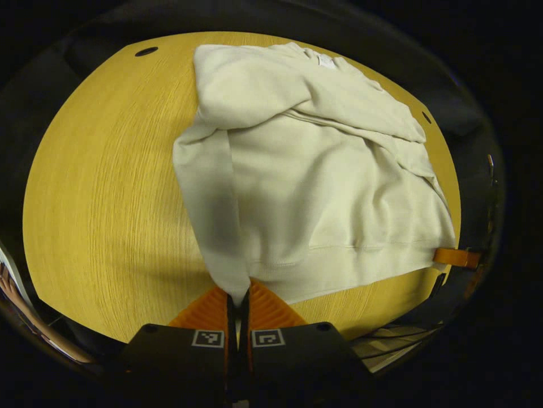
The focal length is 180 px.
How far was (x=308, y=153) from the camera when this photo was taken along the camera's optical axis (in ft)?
0.542

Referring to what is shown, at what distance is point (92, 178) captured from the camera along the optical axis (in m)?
0.119

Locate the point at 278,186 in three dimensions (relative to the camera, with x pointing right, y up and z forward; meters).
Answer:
(0.006, 0.018, 0.157)

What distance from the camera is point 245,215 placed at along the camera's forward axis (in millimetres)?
151

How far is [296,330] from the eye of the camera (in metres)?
0.065

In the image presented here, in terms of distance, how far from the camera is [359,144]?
185mm

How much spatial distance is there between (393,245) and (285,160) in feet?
0.589

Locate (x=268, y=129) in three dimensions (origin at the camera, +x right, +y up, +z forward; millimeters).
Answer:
(0, 77, 154)

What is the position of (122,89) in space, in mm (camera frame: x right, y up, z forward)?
(-183, 178, 128)

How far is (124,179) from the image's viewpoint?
0.131 meters

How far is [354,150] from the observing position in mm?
183

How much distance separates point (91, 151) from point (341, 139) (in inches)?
11.19

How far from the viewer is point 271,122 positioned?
6.14 inches

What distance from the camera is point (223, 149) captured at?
0.143 metres
